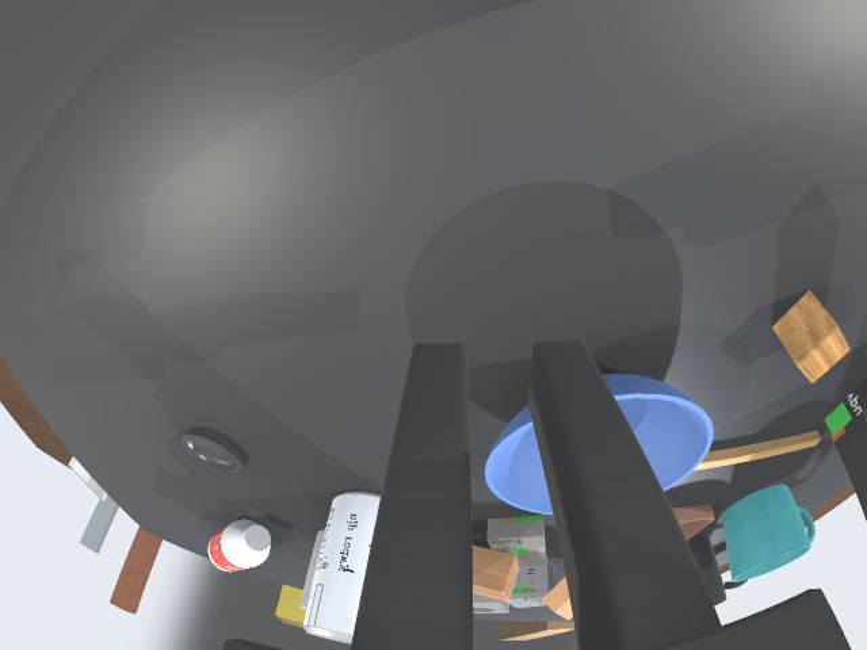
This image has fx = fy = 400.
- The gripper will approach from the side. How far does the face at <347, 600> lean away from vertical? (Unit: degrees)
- 0°
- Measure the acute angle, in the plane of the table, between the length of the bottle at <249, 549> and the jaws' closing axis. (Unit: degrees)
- 49°
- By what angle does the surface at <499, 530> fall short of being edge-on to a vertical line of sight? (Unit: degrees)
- 0°
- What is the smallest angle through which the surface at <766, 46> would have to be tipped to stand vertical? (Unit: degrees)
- 90°
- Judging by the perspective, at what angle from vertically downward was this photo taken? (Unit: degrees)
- 41°
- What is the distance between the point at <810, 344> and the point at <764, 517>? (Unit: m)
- 0.250 meters
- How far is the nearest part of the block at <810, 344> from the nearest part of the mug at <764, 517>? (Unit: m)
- 0.218 meters
